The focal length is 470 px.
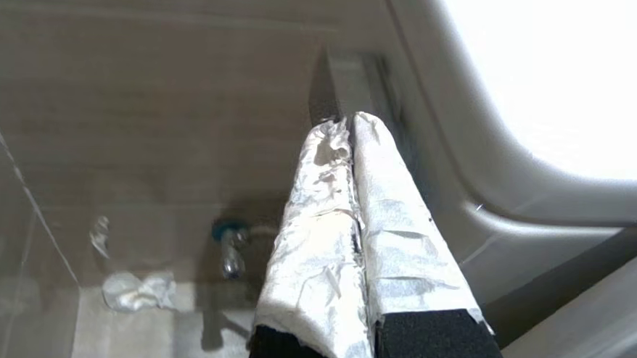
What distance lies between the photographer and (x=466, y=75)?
0.526 feet

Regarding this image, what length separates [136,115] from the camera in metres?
0.469

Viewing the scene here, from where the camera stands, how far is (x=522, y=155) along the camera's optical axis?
14.7cm

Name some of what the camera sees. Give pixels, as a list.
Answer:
- water valve (231, 249)

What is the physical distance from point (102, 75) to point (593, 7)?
0.389 metres

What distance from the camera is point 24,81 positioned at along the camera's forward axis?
41.6 centimetres

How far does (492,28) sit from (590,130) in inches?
1.99

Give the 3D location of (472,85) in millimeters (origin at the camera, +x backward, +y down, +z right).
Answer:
(-157, -32, 51)

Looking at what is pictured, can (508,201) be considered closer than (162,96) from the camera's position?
Yes

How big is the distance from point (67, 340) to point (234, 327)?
25.8 centimetres

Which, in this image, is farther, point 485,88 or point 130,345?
point 130,345

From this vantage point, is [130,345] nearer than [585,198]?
No

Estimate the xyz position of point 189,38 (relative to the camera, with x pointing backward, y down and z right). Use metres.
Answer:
(-0.402, -0.124, -0.113)

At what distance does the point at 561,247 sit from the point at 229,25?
1.054 ft

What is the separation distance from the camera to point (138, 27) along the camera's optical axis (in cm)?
38.7

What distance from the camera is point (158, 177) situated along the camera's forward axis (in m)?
0.558

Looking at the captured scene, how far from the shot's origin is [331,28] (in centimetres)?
42.0

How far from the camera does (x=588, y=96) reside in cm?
15.9
